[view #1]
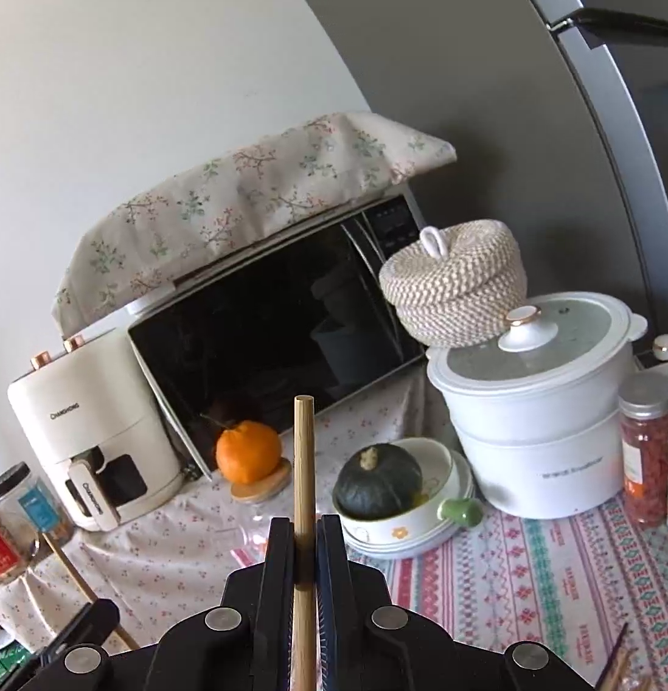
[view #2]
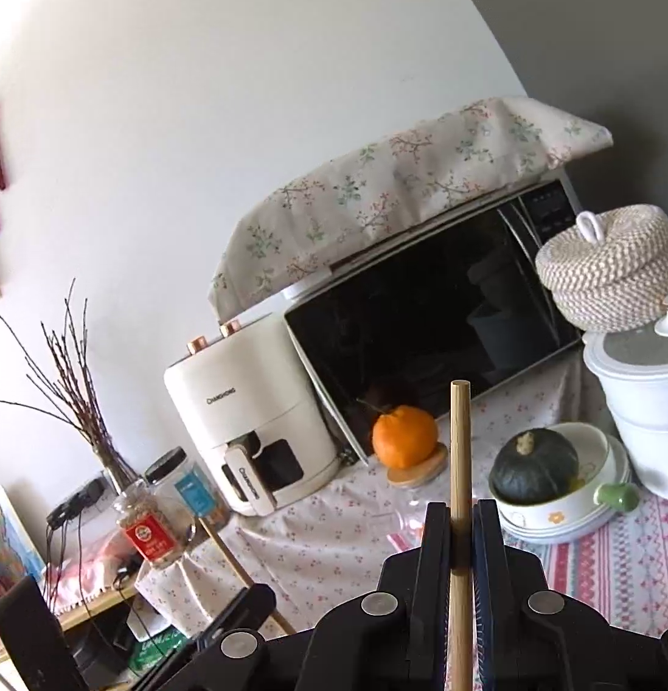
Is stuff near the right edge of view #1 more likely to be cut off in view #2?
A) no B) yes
B

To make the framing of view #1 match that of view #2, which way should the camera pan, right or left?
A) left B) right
A

